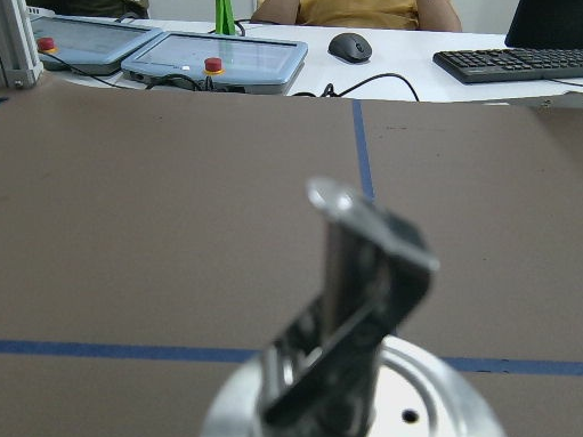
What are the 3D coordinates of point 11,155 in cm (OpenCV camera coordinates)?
(-26.1, -5.9, 49.8)

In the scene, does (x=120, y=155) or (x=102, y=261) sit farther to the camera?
(x=120, y=155)

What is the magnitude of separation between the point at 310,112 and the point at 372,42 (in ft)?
2.10

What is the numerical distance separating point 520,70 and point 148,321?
91.5 centimetres

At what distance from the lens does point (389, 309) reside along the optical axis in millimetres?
127

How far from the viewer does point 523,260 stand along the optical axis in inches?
15.43

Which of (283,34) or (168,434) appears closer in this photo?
(168,434)

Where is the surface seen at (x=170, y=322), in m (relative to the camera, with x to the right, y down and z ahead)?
(-0.076, 0.065, 0.330)

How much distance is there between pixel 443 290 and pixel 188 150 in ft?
0.93

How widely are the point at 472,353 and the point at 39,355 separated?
0.26 meters

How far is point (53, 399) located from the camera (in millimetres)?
282

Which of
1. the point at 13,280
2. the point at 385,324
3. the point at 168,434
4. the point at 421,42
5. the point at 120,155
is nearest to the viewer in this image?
the point at 385,324

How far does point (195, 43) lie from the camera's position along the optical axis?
102.6 cm

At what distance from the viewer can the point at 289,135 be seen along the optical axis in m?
0.56

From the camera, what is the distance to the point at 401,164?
508 mm

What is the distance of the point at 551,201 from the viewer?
462 millimetres

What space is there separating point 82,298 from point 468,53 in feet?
3.15

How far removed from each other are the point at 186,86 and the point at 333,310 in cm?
81.7

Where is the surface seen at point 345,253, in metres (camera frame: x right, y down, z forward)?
(0.013, 0.009, 0.127)

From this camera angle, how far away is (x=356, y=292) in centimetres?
12.9

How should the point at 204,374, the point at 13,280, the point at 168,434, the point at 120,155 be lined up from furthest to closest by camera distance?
the point at 120,155
the point at 13,280
the point at 204,374
the point at 168,434

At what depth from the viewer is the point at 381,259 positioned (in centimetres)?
12.4

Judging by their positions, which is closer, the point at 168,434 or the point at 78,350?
the point at 168,434
